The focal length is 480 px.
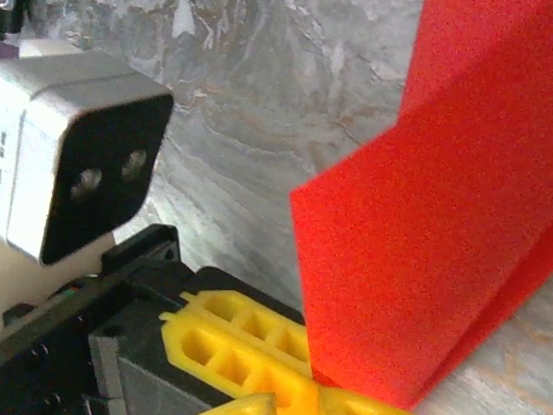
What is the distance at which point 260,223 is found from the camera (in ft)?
0.59

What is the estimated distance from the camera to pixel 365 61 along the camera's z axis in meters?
0.14

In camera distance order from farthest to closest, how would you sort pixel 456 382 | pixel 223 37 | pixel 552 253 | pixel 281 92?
pixel 223 37
pixel 281 92
pixel 456 382
pixel 552 253

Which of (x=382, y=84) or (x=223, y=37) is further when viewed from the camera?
(x=223, y=37)

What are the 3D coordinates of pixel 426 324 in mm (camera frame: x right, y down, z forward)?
(37, 29, 113)

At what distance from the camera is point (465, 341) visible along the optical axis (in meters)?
0.11

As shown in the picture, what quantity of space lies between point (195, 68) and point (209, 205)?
0.200 ft

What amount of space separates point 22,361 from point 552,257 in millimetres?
121

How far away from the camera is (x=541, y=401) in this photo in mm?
99

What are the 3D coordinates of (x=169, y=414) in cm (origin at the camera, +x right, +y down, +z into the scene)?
(-2.6, 5.1, 11.4)

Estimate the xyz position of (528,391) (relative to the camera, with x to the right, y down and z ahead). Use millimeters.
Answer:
(57, 41, 102)

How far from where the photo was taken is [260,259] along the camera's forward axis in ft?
0.60

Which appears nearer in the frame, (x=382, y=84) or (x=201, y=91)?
(x=382, y=84)

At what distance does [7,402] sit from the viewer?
108 millimetres

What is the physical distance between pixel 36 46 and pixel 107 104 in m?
0.05

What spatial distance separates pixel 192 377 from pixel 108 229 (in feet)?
0.15

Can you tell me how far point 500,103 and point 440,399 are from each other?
75 millimetres

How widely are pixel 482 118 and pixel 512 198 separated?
18 mm

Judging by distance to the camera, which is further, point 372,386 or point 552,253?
point 372,386

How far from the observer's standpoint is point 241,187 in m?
0.19

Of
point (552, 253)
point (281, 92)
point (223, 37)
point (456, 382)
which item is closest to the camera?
point (552, 253)

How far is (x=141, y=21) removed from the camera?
0.26 metres

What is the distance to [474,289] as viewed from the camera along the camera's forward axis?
106 millimetres
